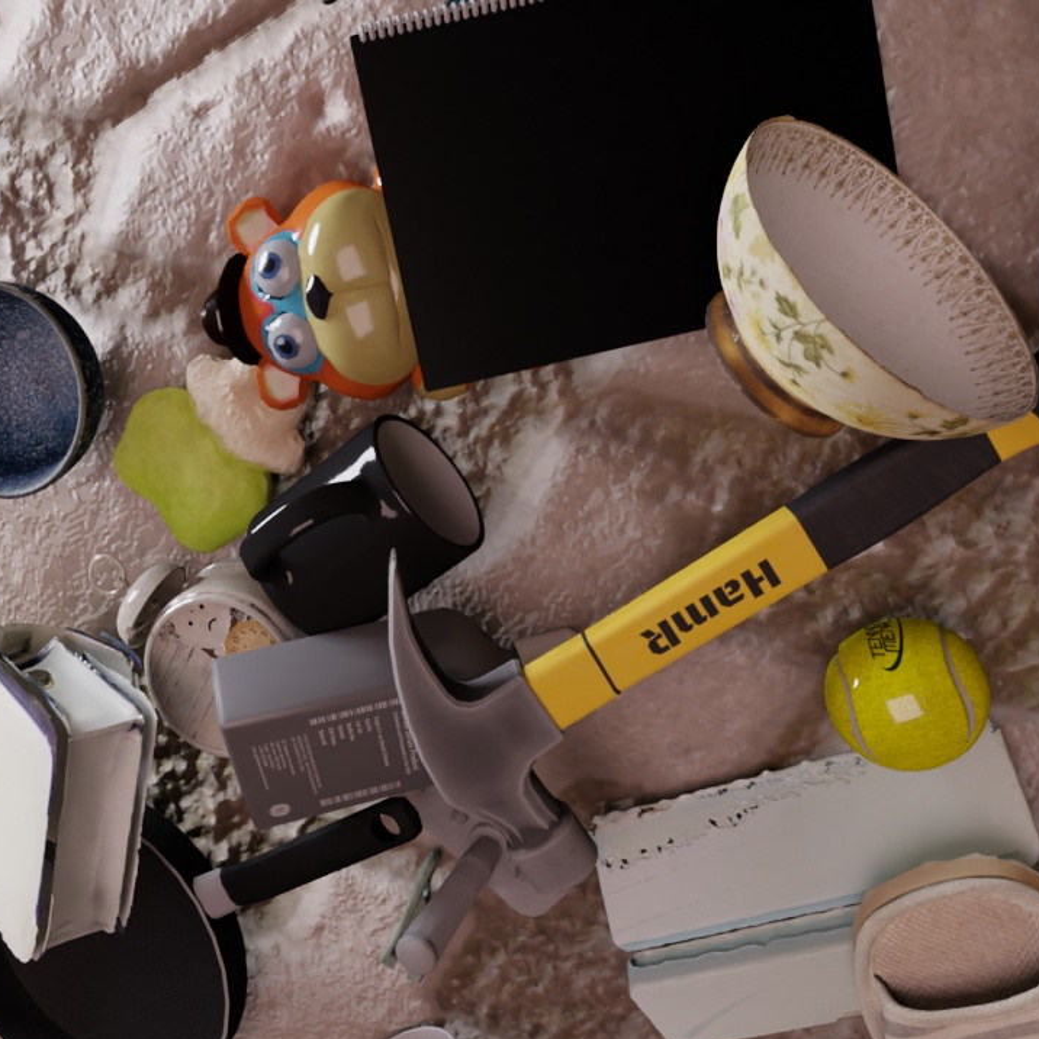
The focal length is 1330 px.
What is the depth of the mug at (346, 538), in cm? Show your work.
Edge pixels: (273, 604), (453, 461)
True span: about 10.9 cm
Span in pixels = sqrt((453 - 273)^2 + (604 - 461)^2) = 230 px
Distance = focal length * true span / span in pixels = 1330 * 10.9 / 230 = 63.0 cm
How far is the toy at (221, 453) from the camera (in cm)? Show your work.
Edge pixels: (304, 400), (178, 542)
True span: about 9.7 cm
Span in pixels = sqrt((304 - 178)^2 + (542 - 400)^2) = 190 px
Distance = focal length * true span / span in pixels = 1330 * 9.7 / 190 = 67.9 cm
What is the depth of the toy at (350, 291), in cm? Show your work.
Edge pixels: (231, 213), (471, 386)
True span: about 13.6 cm
Span in pixels = sqrt((471 - 231)^2 + (386 - 213)^2) = 296 px
Distance = focal length * true span / span in pixels = 1330 * 13.6 / 296 = 61.1 cm
